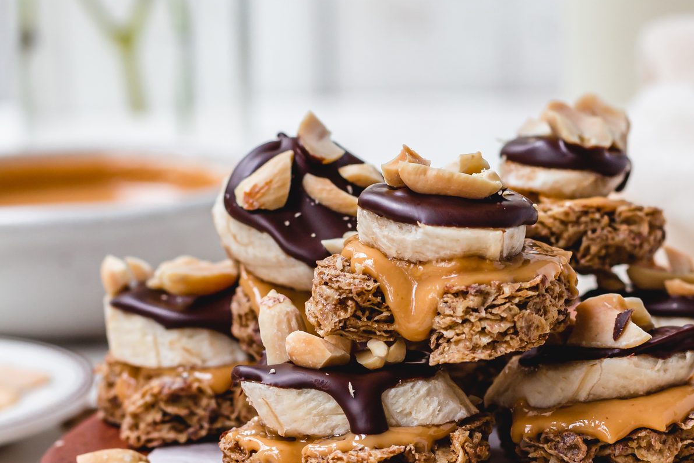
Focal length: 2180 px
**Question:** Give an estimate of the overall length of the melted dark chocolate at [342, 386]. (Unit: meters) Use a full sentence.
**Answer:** From one end to the other, the melted dark chocolate at [342, 386] is roughly 0.036m.

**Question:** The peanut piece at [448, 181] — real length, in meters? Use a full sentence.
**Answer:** The real-world length of the peanut piece at [448, 181] comes to approximately 0.018m.

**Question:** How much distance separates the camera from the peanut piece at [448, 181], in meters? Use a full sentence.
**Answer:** Measured from the camera, the peanut piece at [448, 181] is 0.383m away.

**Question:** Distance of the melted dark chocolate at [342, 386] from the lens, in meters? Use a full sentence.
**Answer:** The estimated depth of the melted dark chocolate at [342, 386] from the camera is 0.390m.

